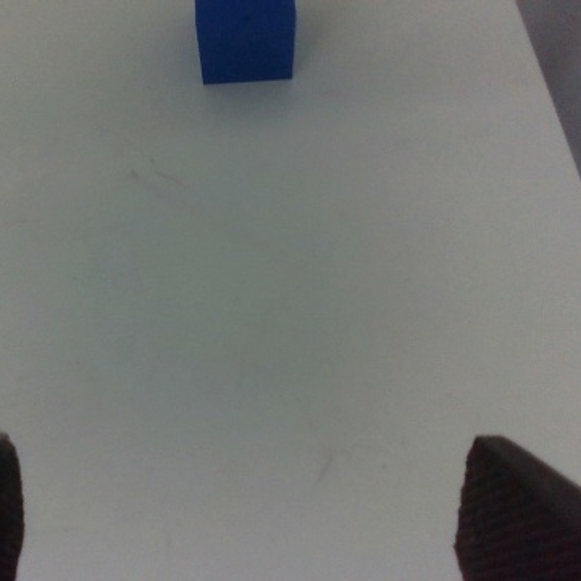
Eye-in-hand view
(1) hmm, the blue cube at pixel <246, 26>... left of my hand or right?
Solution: Right
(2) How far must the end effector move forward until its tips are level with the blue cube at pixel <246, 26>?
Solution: 297 mm
